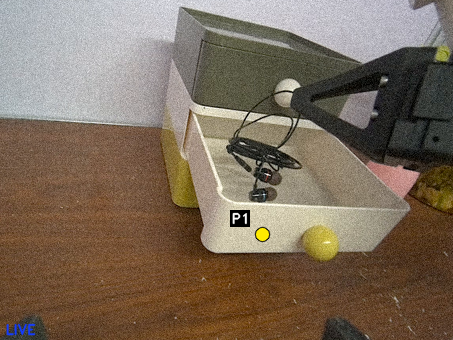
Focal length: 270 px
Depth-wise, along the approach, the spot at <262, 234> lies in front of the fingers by 0.125 metres.
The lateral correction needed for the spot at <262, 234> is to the right.
